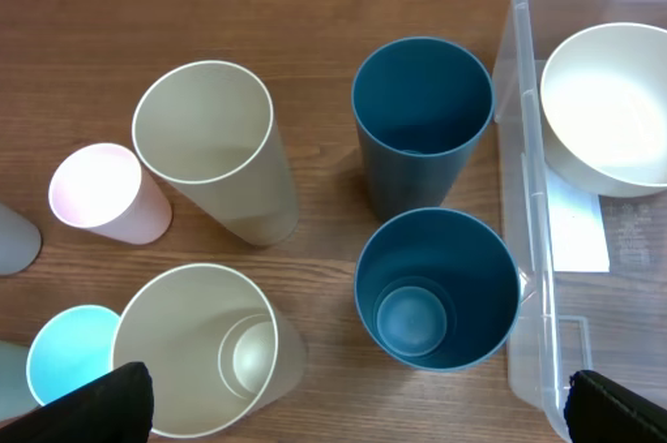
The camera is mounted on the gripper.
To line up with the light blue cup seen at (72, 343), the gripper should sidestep left.
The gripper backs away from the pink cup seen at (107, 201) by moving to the right.
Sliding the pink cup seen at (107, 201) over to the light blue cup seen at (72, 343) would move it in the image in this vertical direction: down.
